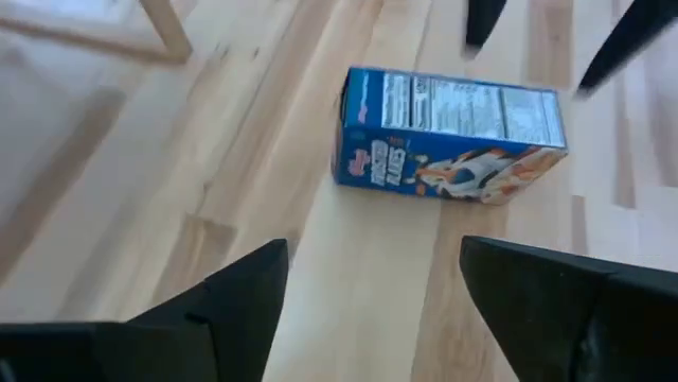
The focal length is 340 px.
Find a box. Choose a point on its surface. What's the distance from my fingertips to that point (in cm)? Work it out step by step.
Where the fingertips would meet: pixel (373, 254), depth ≈ 11.0 cm
Box: pixel (450, 138), depth ≈ 18.2 cm
Forward = object depth - fingertip depth = 18.2 - 11.0 = 7.2 cm
Right of the fingertips ≈ 4.8 cm
Down from the fingertips ≈ -4.9 cm
Distance = √(forward² + right² + down²) = √(7.2² + 4.8² + (-4.9)²) = 9.9 cm
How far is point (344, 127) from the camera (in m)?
0.18
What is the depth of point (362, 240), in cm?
23.4
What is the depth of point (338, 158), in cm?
21.6
